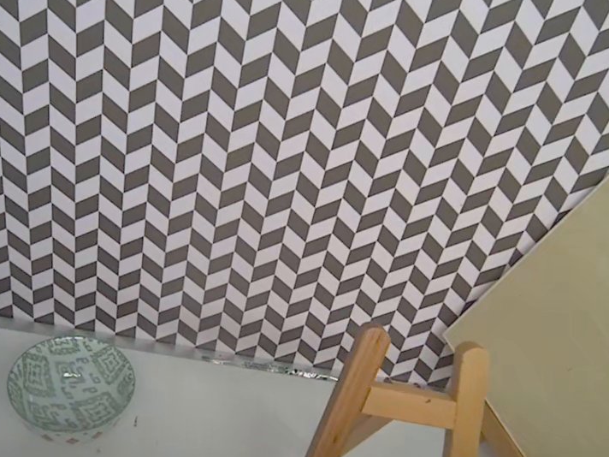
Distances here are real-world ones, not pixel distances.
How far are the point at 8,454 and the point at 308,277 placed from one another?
0.364 meters

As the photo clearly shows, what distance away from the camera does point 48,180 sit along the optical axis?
1.876 ft

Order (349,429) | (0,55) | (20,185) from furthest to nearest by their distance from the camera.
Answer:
1. (20,185)
2. (0,55)
3. (349,429)

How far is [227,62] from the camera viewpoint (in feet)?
1.740

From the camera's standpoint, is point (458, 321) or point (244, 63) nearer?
point (244, 63)

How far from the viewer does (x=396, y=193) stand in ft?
2.064

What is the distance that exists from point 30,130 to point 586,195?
56.1cm

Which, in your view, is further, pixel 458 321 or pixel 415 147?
pixel 458 321

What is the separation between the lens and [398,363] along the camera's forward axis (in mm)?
752

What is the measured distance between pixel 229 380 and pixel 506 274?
0.323 m

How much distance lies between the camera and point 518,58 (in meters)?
0.566

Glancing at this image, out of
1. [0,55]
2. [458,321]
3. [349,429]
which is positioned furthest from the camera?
[458,321]

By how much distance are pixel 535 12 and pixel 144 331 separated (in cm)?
50.1

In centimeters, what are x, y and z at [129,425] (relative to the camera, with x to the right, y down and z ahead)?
(-18.0, 19.1, 55.9)

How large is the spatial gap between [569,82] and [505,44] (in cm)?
7.2

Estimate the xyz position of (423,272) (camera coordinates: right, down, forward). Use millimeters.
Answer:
(125, 48, 686)

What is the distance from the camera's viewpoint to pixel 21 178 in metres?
0.568

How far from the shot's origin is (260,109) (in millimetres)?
559

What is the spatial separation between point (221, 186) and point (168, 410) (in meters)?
0.231

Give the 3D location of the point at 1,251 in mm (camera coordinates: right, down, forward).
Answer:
(-353, 25, 611)

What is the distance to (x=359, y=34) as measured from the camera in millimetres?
535

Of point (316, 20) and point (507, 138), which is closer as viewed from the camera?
point (316, 20)

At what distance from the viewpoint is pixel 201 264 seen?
648mm
